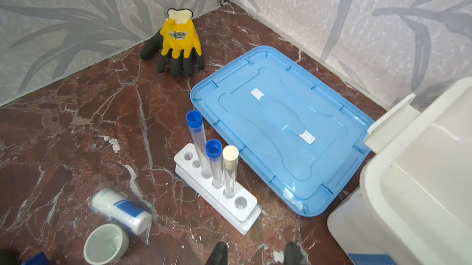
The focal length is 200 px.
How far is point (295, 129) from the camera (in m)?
0.39
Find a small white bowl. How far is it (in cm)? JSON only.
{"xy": [107, 244], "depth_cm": 26.1}
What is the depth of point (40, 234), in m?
0.29
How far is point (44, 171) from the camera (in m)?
0.33
